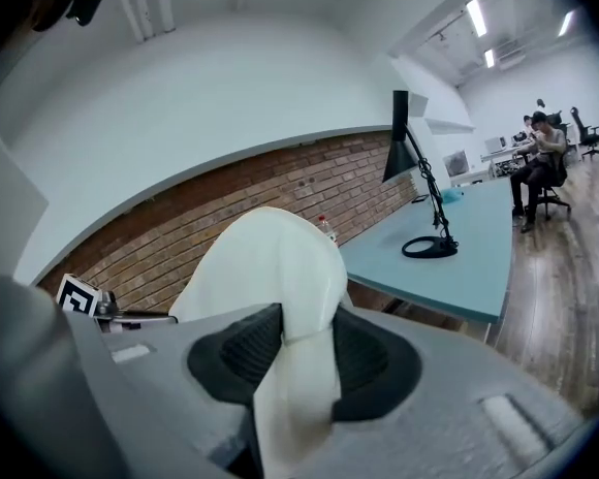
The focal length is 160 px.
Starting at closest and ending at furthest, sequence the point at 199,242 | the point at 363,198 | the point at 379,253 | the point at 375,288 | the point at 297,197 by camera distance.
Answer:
the point at 375,288, the point at 379,253, the point at 199,242, the point at 297,197, the point at 363,198

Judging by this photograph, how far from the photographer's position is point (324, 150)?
913 millimetres

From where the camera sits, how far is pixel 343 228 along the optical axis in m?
0.967

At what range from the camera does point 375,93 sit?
3.054ft

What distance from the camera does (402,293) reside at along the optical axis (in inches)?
15.14

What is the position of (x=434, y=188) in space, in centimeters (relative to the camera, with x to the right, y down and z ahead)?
(39.6, -14.4, 35.8)

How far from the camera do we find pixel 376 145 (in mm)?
1074

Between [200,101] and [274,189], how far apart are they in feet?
2.014

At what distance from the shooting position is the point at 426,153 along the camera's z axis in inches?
41.00

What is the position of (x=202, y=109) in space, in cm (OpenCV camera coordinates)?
(-47.7, -62.5, 54.5)

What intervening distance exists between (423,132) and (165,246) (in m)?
2.175

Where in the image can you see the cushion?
(269,267)

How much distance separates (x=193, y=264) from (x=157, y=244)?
0.218 meters

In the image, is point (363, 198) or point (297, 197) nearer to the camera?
point (297, 197)

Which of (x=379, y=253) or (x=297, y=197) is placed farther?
(x=297, y=197)

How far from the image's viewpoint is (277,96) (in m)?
0.666

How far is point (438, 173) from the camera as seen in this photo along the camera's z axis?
1095mm

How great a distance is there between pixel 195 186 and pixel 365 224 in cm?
105.5
